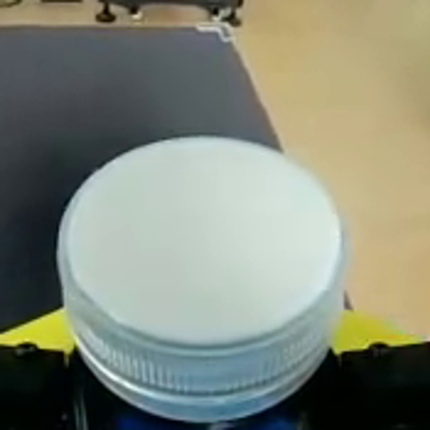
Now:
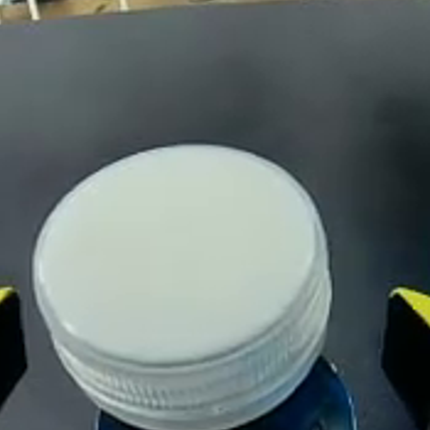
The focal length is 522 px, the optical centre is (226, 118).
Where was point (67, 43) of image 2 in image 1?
out of view
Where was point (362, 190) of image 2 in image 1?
out of view
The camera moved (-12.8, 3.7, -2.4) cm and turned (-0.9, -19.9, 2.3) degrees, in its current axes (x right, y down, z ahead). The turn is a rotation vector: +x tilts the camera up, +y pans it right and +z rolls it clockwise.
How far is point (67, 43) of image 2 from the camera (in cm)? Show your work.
Same point in image 1: out of view, so can't triangulate
Depth by eye ≈ 57.7 cm
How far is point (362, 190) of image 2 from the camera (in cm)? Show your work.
Same point in image 1: out of view, so can't triangulate
Depth by eye ≈ 34.5 cm
